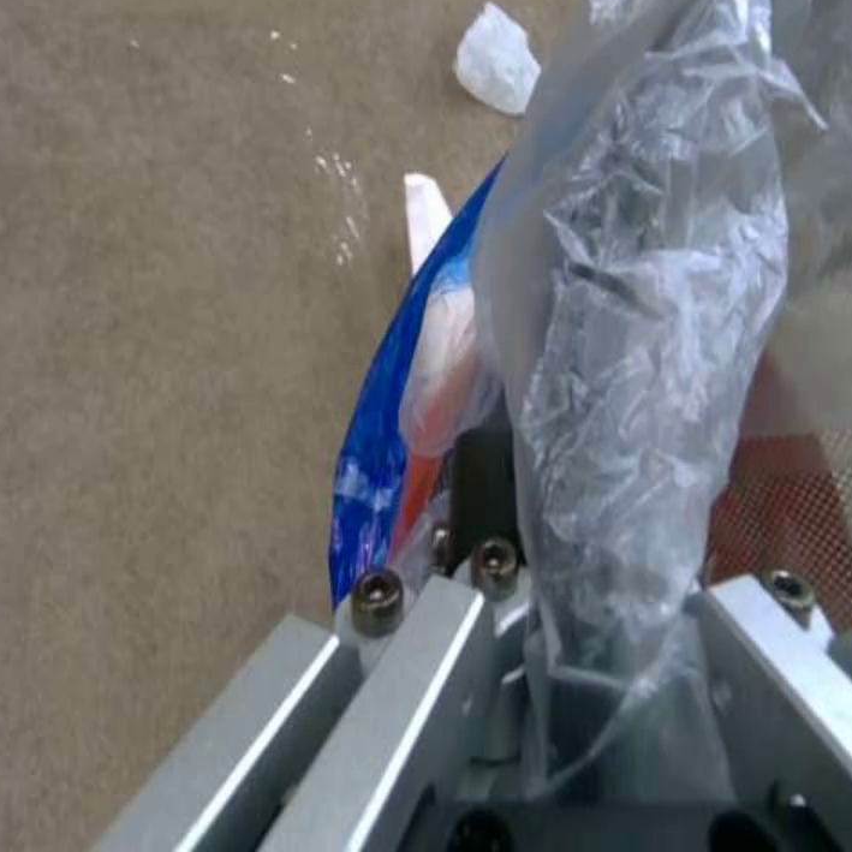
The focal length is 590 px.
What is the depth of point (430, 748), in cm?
7.3
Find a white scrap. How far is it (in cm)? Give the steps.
Pixel: (495, 66)
Edges: (477, 98), (523, 29)
Span in the image = √((523 − 477)² + (98 − 29)²) = 83 px
Physical span ≈ 8.0 cm
Depth = focal length × physical span ÷ span in the image = 590 × 8.0 ÷ 83 = 56.9 cm
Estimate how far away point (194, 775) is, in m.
0.066
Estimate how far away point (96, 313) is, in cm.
38.7
